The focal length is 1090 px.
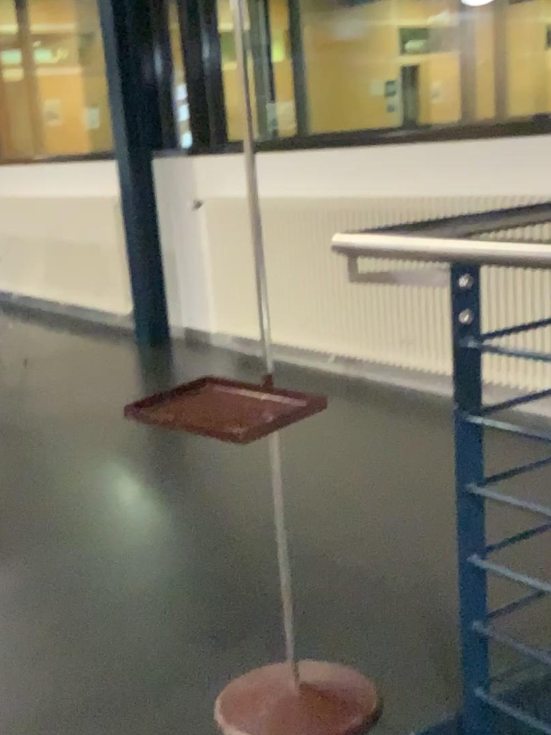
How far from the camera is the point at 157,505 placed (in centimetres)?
364

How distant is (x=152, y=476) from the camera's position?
3.95 m

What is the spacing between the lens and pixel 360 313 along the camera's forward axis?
4919mm

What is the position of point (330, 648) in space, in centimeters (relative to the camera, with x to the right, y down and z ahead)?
(13, 66, 253)

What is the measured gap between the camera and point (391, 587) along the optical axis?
2.83 meters

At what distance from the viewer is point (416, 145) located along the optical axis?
474 centimetres

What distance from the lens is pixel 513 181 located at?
14.1ft

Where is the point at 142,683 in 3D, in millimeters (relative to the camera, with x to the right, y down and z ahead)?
(-301, 715, 2429)

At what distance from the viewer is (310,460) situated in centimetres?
388

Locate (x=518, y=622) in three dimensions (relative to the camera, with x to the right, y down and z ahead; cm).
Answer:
(55, 58, 245)

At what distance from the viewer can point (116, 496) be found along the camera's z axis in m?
3.77

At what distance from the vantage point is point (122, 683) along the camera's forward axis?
2.44 m
